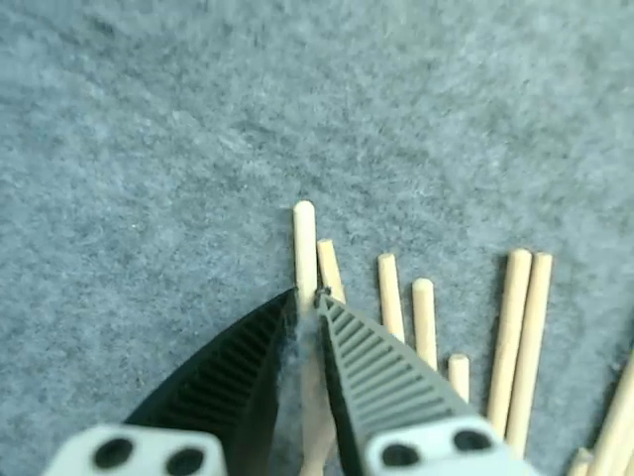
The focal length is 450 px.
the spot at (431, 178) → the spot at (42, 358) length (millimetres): 123
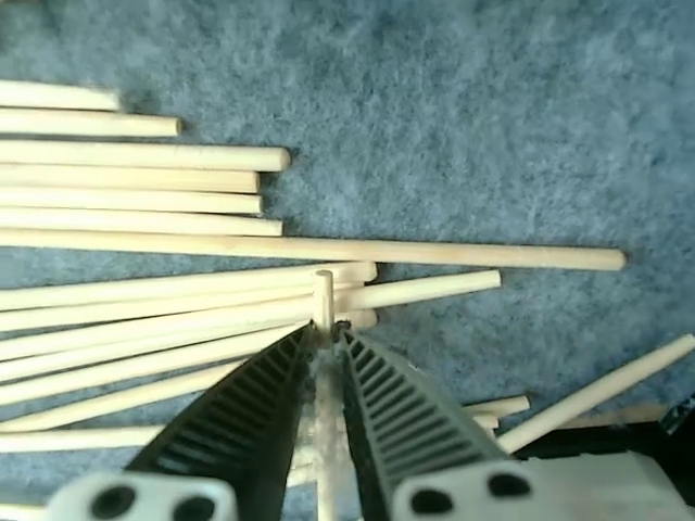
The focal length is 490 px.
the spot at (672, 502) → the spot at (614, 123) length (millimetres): 111
